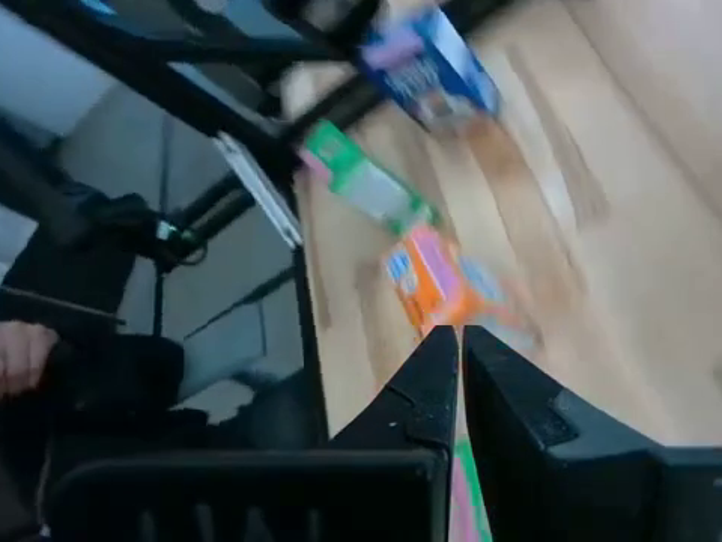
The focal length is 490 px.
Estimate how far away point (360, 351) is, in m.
0.484
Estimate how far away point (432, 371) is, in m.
0.081
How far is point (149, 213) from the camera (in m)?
0.732
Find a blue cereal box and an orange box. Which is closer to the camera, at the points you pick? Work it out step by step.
Blue cereal box: pixel (418, 60), depth: about 40.9 cm
Orange box: pixel (452, 294), depth: about 29.2 cm
Comparison: 29.2 < 40.9
Closer: orange box
